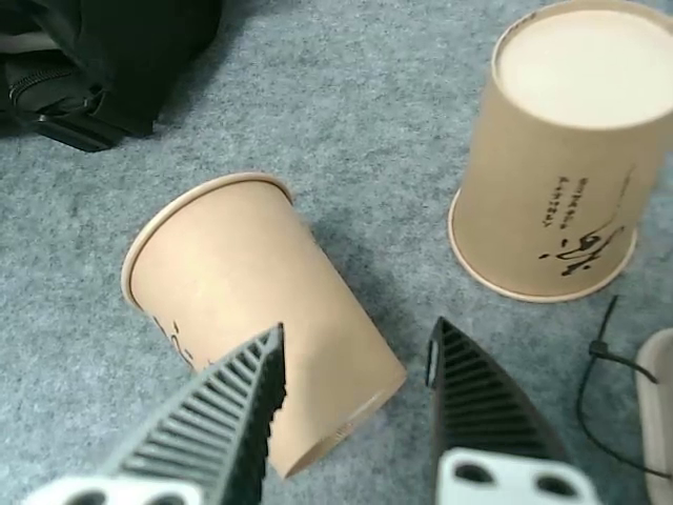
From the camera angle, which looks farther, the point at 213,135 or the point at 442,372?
the point at 213,135

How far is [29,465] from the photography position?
0.208m

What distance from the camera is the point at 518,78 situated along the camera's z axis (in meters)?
0.138

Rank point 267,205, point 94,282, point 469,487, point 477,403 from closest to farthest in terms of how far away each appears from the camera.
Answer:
point 469,487
point 477,403
point 267,205
point 94,282

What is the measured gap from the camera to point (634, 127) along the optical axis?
12.4 centimetres

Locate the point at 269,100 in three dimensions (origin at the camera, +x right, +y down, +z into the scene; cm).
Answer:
(-3.9, -9.3, 29.0)

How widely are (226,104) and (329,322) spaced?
194mm

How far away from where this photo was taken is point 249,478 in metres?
0.087

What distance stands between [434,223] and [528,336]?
65 millimetres

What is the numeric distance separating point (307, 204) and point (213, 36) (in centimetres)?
16.1

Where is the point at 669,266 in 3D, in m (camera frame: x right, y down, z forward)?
(0.136, 0.005, 0.194)

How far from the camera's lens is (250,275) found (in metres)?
0.156

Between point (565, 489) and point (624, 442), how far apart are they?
12.2 centimetres

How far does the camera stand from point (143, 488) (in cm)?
7.3

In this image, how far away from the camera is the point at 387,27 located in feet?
0.977

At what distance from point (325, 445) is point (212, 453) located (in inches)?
3.95

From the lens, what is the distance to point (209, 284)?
0.155m

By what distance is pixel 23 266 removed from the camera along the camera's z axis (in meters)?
0.265

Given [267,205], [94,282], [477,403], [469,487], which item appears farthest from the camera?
[94,282]

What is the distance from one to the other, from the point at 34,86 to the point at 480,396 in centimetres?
27.1

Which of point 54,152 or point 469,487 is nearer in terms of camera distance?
point 469,487

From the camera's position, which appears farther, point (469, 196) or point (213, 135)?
point (213, 135)

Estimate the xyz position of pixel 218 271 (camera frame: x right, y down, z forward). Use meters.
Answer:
(-0.038, 0.006, 0.156)
